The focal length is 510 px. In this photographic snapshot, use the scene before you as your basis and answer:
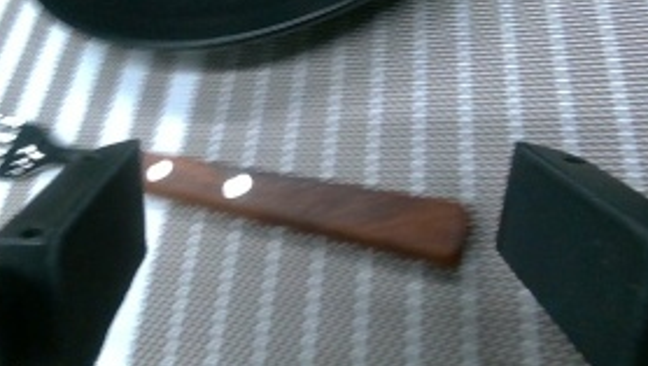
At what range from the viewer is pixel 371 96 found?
156 millimetres

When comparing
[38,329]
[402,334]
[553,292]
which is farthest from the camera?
[402,334]

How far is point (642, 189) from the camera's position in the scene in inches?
5.10

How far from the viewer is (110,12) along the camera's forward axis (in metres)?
0.168

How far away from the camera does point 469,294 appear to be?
128 mm

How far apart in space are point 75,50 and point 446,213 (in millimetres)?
159

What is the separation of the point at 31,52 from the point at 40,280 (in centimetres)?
17.7

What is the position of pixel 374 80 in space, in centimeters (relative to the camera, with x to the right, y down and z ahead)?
(1.5, -3.2, 15.8)

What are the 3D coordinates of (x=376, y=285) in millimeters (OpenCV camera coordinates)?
(13, 26, 134)

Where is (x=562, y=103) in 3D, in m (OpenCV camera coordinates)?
(0.064, -0.022, 0.142)

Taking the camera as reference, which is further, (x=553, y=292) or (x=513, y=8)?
(x=513, y=8)

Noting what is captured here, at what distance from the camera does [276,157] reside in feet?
0.508

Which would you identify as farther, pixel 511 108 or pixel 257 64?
pixel 257 64

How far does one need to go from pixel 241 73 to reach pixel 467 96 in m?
0.074

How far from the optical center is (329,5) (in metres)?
0.139

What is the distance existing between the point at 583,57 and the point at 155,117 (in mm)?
134

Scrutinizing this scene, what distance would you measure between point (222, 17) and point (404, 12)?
6.0 centimetres

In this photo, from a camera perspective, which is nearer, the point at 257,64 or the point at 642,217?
the point at 642,217

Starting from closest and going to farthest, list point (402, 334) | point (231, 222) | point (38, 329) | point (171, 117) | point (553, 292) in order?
point (38, 329) < point (553, 292) < point (402, 334) < point (231, 222) < point (171, 117)

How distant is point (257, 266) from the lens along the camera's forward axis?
14.2 cm

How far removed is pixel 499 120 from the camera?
14.4 cm

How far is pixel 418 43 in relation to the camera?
0.526 ft

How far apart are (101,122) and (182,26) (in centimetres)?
4.9
